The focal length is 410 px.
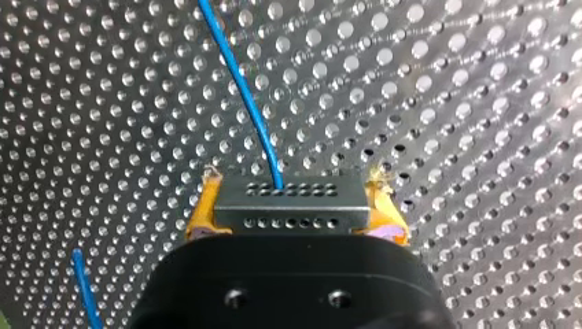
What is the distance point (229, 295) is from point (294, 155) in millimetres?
215

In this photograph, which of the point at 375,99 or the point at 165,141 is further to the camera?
the point at 165,141

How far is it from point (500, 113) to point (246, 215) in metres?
0.191

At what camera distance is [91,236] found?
1.210 ft

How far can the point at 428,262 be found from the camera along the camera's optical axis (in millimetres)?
290

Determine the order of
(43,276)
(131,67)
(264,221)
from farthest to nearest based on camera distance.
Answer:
(43,276) > (131,67) > (264,221)

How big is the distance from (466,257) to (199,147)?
7.96 inches

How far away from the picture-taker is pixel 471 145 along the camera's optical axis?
0.825 ft

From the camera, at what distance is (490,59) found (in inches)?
9.08

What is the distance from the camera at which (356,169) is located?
278mm

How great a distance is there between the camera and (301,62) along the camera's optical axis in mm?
260

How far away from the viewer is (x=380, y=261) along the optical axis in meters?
0.083

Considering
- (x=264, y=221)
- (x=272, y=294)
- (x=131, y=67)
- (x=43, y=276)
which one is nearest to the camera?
(x=272, y=294)

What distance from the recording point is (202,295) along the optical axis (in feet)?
0.243

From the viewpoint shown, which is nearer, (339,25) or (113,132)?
(339,25)

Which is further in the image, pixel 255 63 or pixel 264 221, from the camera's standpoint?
pixel 255 63

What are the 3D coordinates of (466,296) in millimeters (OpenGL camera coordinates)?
(122, -85, -293)

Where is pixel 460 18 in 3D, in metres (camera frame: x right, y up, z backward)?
(0.092, 0.086, -0.227)

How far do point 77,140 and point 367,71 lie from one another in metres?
0.236

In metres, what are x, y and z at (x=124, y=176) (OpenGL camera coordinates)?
(-0.136, 0.000, -0.334)

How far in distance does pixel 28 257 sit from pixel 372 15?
38.9cm

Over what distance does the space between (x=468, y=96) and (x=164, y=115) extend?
0.206 metres

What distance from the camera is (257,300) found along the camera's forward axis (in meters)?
0.073
